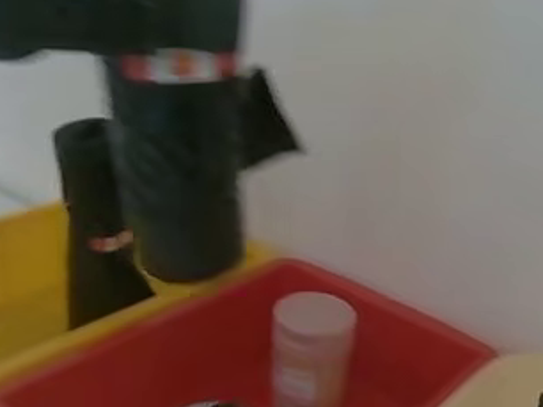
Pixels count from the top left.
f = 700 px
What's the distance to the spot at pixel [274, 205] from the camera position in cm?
54.3 centimetres

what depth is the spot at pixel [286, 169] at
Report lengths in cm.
52.6 centimetres

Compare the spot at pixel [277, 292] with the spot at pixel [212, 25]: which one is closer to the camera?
the spot at pixel [212, 25]

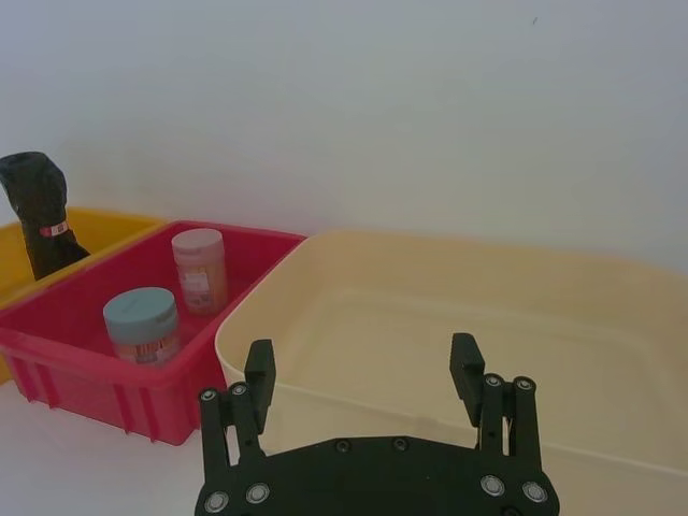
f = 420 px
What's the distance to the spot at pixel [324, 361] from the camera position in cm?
38.7 centimetres

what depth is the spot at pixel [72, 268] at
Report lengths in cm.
39.2 centimetres

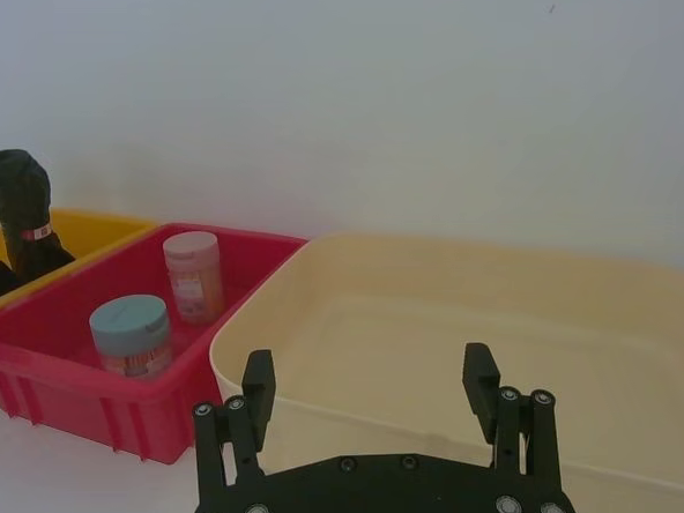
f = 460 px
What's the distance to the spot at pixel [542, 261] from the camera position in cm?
41.2 centimetres

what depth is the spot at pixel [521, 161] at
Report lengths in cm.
39.2 centimetres

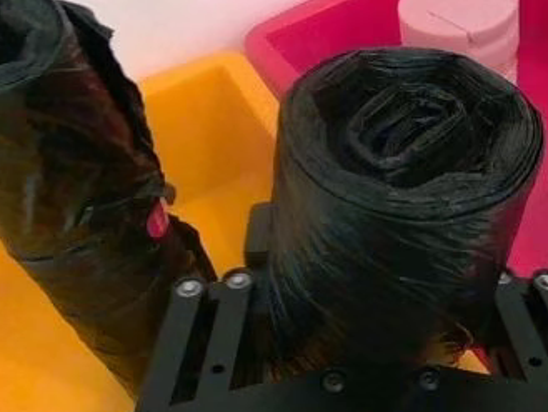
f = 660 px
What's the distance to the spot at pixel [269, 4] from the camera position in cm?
31.5 centimetres

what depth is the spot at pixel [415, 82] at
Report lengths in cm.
12.6 centimetres

